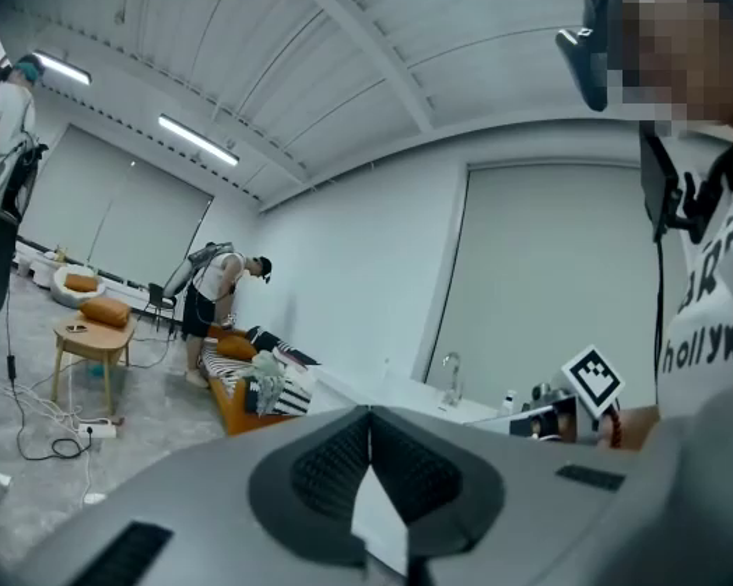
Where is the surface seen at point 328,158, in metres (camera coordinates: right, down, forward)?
(-0.496, -1.728, 2.453)

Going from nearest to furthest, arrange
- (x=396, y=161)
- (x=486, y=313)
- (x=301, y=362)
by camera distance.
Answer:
(x=486, y=313) < (x=301, y=362) < (x=396, y=161)

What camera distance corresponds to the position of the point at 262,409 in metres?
1.03

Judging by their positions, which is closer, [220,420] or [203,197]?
[220,420]

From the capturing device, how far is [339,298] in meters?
1.76

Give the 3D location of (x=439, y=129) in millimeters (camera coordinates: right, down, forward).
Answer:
(584, -1337, 1427)

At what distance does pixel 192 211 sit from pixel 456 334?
15.335 feet

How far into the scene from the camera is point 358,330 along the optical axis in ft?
4.96

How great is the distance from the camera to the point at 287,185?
130.41 inches

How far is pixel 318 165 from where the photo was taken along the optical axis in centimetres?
262.8

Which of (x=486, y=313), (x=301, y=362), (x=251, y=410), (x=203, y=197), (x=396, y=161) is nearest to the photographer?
(x=251, y=410)

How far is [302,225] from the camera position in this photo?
8.874 feet

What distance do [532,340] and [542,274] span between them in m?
0.40

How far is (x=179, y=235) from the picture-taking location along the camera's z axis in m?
3.10

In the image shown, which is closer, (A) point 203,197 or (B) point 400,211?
(B) point 400,211

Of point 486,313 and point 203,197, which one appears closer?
point 486,313

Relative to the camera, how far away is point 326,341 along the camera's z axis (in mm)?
1686

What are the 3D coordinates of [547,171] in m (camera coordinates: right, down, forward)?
(1.319, -0.917, 1.145)

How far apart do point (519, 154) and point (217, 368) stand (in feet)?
9.48

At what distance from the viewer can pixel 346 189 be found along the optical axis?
2.34 m

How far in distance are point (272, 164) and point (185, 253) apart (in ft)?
7.93

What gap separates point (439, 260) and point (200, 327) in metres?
2.16

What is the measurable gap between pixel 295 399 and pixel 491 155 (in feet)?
7.54
